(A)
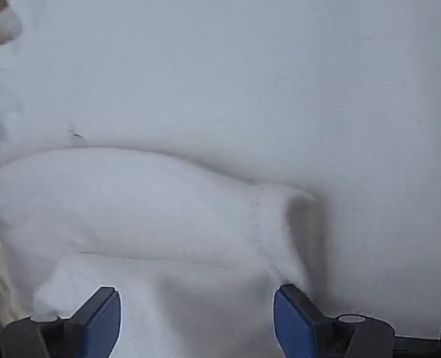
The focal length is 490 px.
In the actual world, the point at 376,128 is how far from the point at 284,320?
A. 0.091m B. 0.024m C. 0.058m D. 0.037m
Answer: C. 0.058m
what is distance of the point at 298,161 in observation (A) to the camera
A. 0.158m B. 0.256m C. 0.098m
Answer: A. 0.158m
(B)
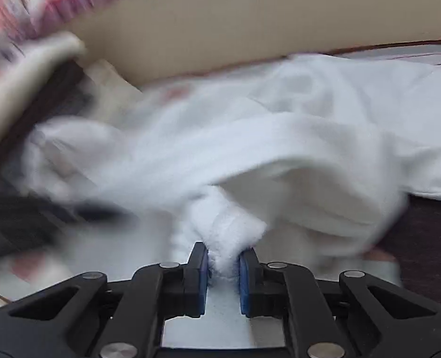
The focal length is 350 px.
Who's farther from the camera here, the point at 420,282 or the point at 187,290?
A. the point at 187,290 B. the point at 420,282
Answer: B. the point at 420,282
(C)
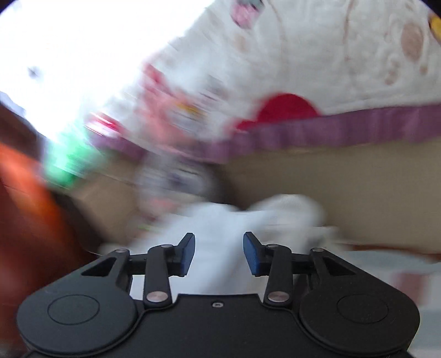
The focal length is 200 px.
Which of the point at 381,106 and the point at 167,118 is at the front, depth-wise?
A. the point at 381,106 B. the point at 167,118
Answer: A. the point at 381,106
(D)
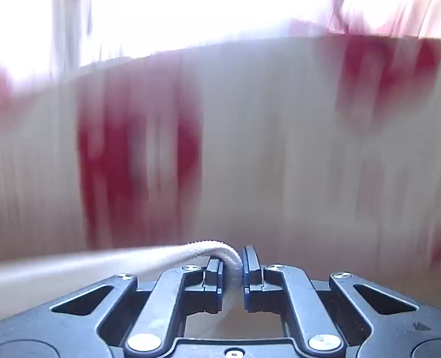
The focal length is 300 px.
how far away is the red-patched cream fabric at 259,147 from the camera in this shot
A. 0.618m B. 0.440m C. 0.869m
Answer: B. 0.440m
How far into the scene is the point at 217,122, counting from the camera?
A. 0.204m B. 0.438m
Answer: B. 0.438m
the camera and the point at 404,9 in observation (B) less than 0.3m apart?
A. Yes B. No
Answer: B. No
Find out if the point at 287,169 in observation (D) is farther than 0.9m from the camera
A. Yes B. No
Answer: B. No
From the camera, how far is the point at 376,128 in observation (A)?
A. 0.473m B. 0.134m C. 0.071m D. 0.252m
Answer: B. 0.134m
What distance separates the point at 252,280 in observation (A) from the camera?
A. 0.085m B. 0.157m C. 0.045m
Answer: B. 0.157m
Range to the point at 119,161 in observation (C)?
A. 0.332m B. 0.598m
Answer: B. 0.598m
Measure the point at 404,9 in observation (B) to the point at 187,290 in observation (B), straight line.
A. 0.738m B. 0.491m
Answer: B. 0.491m
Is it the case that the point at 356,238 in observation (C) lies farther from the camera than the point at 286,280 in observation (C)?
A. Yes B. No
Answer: A. Yes
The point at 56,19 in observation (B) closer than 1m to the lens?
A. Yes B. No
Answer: A. Yes
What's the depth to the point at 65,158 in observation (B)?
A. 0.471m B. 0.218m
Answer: A. 0.471m
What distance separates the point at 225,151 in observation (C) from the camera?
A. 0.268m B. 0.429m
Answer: B. 0.429m
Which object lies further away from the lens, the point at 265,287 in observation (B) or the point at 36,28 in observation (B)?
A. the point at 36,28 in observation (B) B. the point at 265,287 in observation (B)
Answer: A. the point at 36,28 in observation (B)
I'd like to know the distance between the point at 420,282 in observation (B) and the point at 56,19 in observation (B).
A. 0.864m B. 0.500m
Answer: A. 0.864m
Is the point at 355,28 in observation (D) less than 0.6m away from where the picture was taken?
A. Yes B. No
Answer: A. Yes
